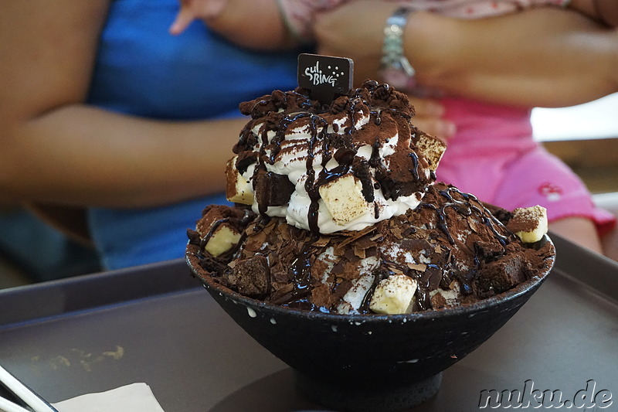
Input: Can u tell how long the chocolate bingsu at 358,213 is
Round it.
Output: 0.17 meters
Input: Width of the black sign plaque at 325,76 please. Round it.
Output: 0.03 meters
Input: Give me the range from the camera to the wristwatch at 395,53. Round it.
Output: 0.81 meters
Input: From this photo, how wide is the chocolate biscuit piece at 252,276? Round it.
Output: 0.02 meters
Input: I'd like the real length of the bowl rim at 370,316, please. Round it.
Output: 0.16 meters
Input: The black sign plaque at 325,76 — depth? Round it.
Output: 0.49 meters
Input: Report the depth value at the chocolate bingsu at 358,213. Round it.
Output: 0.45 meters
